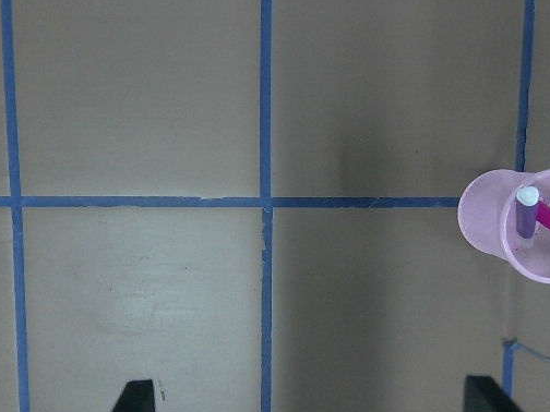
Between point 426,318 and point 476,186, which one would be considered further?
point 426,318

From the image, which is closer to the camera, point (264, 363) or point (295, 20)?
point (295, 20)

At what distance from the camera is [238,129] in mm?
470

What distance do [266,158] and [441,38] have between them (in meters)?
0.19

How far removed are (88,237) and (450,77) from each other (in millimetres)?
366

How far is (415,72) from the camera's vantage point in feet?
1.51

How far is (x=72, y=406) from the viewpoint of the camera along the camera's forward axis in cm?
51.2

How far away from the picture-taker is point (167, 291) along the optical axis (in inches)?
19.43

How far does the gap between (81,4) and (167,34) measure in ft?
0.26

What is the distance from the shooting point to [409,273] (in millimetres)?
492

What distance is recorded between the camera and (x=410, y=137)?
0.47m

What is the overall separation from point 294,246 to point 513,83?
0.25m

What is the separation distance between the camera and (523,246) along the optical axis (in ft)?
1.39

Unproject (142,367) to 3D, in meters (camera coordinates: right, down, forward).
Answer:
(-0.131, 0.161, 0.506)

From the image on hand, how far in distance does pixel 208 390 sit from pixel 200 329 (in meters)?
0.07

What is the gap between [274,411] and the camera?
514mm

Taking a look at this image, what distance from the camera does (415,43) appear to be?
18.00 inches

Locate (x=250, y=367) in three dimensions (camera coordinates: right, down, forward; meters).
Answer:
(-0.024, 0.161, 0.507)

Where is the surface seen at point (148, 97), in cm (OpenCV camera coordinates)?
(-11.5, -9.9, 46.5)

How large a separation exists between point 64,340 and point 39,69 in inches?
10.23

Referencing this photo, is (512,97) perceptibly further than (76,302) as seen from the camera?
No
